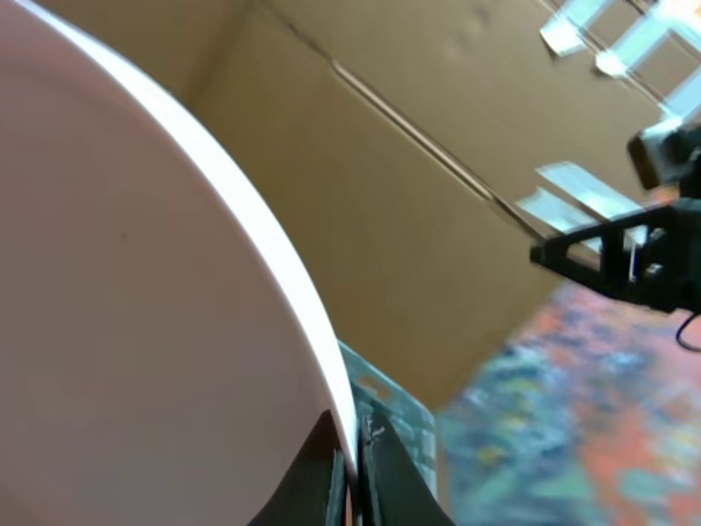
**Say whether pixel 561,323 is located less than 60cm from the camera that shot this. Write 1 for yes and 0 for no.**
0

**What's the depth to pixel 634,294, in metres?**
approx. 0.294m

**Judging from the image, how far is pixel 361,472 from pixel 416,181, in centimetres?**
approx. 83.0cm

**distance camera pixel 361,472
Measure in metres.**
approx. 0.075m

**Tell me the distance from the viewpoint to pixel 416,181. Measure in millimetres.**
approx. 876mm

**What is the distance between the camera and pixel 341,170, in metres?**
approx. 0.888m

